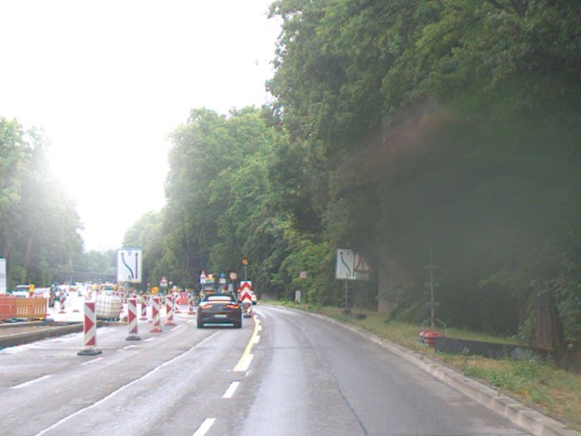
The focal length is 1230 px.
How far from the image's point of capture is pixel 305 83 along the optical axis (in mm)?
60505

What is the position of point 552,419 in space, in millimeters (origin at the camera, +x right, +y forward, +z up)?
(2861, 13187, -2095)

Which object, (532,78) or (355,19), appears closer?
(532,78)

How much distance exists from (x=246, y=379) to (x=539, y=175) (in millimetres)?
10552

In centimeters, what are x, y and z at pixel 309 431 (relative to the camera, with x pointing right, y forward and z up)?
(21, 1351, -225)

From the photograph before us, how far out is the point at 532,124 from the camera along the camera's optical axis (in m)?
22.3

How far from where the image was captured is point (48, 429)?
1385 centimetres

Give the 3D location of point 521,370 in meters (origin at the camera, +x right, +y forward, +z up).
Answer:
(3.85, 20.23, -2.42)

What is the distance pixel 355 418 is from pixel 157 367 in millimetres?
10402

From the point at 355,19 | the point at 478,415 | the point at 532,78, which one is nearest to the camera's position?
the point at 478,415

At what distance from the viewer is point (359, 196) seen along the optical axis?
65.1 m

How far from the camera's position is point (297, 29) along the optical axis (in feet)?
173

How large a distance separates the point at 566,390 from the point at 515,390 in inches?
43.0

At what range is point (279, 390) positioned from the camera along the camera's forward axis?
19043 millimetres

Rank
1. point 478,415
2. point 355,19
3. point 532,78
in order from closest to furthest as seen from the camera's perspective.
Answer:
point 478,415 < point 532,78 < point 355,19

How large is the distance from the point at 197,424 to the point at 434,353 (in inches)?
504

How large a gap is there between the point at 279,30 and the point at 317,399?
44.7 m

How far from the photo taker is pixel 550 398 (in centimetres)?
1508

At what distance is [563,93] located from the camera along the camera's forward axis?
24074 mm

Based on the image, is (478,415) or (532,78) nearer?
(478,415)

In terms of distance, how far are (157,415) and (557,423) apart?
5321 millimetres

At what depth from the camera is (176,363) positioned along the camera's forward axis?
26.1 m
